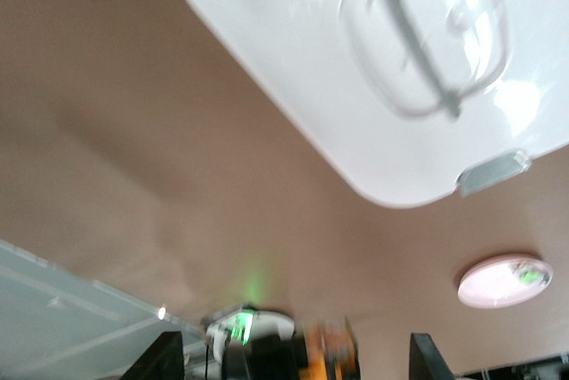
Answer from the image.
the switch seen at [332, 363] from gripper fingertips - 190 mm
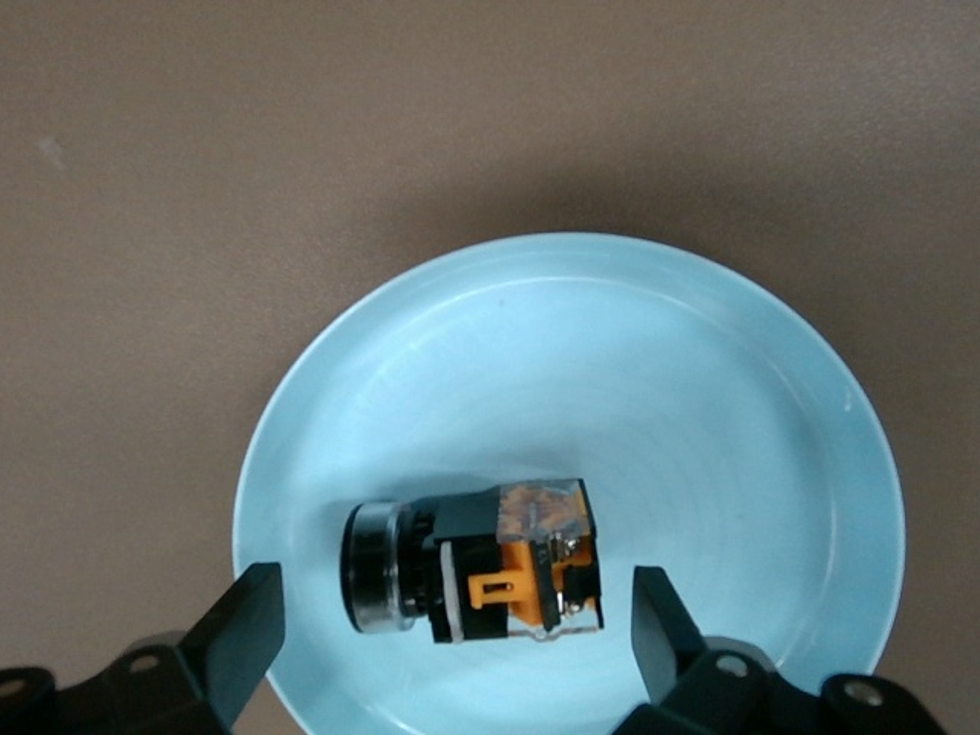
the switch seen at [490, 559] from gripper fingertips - 25 mm
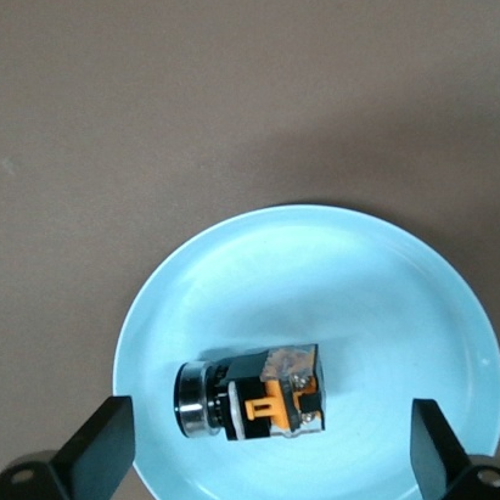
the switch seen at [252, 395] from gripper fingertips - 43 mm
